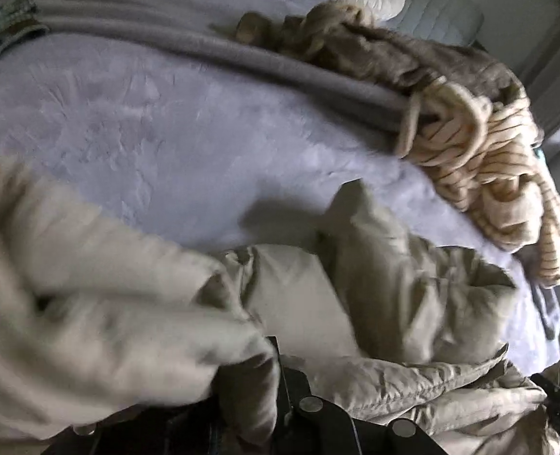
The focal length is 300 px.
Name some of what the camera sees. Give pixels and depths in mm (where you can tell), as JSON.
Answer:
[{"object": "lavender bed", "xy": [97, 123], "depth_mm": 222}, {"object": "chunky cream knit blanket", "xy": [498, 170]}, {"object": "brown garment", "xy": [411, 58], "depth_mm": 330}, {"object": "beige puffy jacket", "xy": [339, 308], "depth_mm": 185}, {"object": "grey folded blanket", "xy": [169, 36], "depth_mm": 325}]

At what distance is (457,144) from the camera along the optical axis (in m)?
0.350

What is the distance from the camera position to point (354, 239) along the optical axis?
0.199 meters

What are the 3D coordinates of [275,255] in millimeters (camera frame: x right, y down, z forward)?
(-3, 17, 184)

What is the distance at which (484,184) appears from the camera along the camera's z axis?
44.0 cm

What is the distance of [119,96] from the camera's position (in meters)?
0.251

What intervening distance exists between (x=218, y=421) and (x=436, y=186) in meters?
0.500

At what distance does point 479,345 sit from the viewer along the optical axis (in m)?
0.218

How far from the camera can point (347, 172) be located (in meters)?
0.340

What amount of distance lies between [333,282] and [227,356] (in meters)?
0.134

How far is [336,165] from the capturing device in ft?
1.106

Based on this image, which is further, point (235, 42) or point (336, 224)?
point (235, 42)

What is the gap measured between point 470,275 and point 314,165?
8.03 inches

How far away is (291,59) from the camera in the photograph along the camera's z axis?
0.346m

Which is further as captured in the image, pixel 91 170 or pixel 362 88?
pixel 362 88

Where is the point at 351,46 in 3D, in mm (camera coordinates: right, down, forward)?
(94, -226, 316)

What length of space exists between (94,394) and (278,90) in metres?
0.401

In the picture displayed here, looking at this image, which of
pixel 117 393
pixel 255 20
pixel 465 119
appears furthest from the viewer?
pixel 255 20
